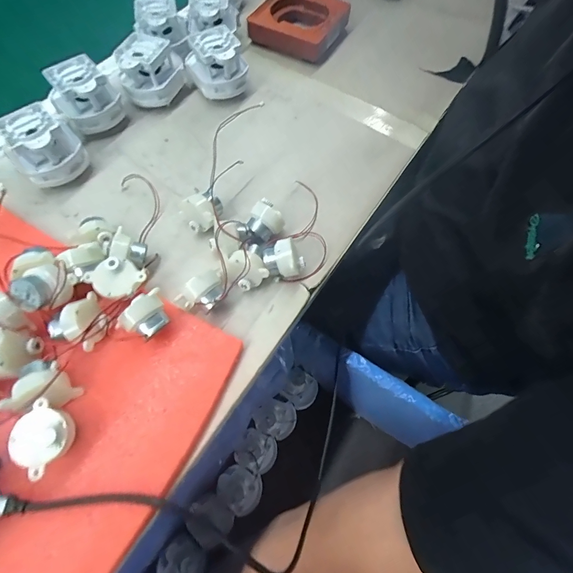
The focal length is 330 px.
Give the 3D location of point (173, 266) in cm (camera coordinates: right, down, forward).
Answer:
(-9.9, -1.7, 28.6)

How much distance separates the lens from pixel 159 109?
1.166 ft

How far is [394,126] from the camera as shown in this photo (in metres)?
0.361

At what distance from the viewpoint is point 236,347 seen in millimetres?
249

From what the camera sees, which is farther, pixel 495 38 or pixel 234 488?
pixel 234 488

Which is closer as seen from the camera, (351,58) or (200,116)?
(200,116)

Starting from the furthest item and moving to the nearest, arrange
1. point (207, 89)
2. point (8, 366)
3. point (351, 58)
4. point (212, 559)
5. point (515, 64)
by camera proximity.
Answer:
1. point (212, 559)
2. point (351, 58)
3. point (207, 89)
4. point (515, 64)
5. point (8, 366)

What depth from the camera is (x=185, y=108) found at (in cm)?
36.6

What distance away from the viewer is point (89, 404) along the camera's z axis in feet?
0.748

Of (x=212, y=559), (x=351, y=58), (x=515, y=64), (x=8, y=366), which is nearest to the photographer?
(x=8, y=366)

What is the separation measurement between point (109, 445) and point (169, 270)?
13.9cm

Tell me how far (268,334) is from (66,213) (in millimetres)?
222

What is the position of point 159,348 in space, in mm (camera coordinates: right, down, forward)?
(-95, 47, 243)

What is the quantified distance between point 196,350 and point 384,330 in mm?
275

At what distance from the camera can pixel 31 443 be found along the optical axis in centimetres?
19.2

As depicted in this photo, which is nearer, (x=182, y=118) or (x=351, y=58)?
(x=182, y=118)

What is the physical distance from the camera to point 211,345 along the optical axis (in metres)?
0.248

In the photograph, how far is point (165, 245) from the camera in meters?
0.296

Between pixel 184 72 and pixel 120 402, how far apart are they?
1.108ft

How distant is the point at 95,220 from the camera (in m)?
0.270

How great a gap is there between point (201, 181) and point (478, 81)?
0.959 ft

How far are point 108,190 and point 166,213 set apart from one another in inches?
2.50

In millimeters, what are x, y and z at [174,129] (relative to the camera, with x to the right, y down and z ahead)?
(-121, -169, 353)
